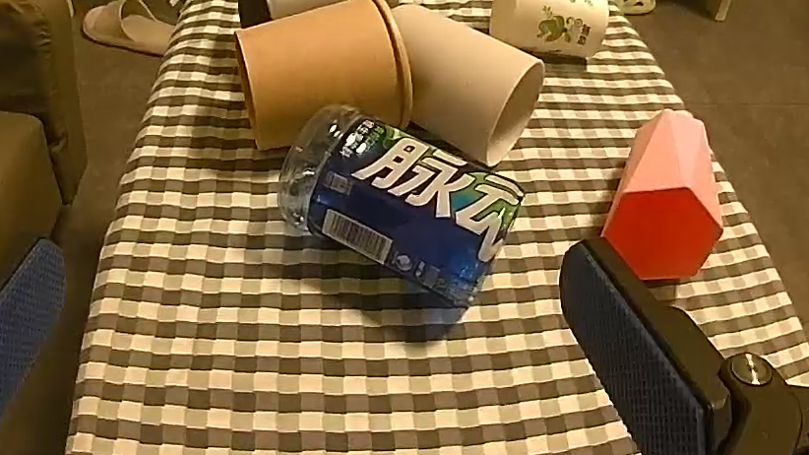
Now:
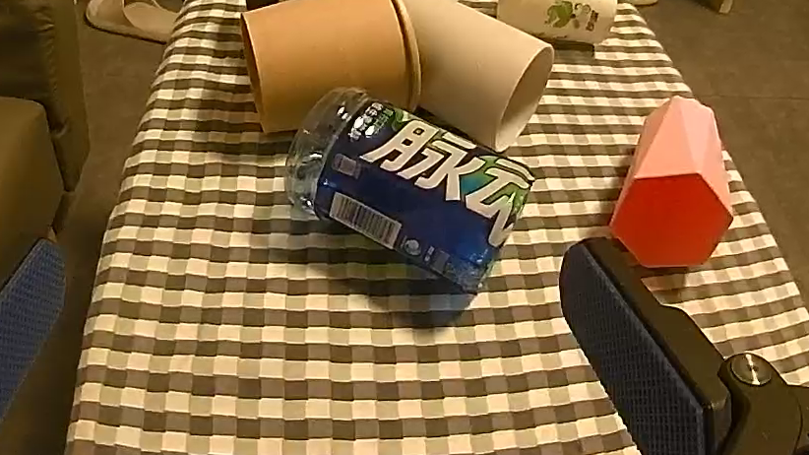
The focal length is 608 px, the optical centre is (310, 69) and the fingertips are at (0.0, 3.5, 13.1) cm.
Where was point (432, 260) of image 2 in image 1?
[423, 275]
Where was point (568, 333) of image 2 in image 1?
[561, 342]
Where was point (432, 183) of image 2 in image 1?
[422, 200]
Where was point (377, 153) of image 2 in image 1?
[368, 170]
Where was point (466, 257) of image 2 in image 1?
[456, 272]
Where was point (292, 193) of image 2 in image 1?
[286, 209]
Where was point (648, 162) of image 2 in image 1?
[637, 176]
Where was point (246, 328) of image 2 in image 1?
[240, 342]
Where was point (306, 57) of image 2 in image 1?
[298, 74]
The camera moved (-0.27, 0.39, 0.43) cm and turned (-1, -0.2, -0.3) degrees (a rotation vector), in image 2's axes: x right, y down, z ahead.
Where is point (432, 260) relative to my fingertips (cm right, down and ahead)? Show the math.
In image 1: (423, 275)
Lens distortion: small
With the camera's turn undone = (423, 275) rotated by (1, 0.2, 0.3) degrees = (423, 264)
Parallax in x = 423 - 432 = -9 px, too small to triangulate
Depth ≈ 25.1 cm
Right of the camera ≈ 5.3 cm
Down from the camera ≈ 8.3 cm
From the fingertips = (right, down, depth) - fingertips = (5.3, 8.3, 25.1) - (0.0, 3.5, 13.1) = (5.3, 4.8, 12.0) cm
Between the fingers? no
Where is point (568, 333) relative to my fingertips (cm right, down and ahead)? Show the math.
In image 1: (561, 342)
Lens distortion: too large to triangulate
Depth ≈ 25.3 cm
Right of the camera ≈ 12.4 cm
Down from the camera ≈ 12.7 cm
From the fingertips = (right, down, depth) - fingertips = (12.4, 12.7, 25.3) - (0.0, 3.5, 13.1) = (12.4, 9.2, 12.2) cm
Between the fingers? no
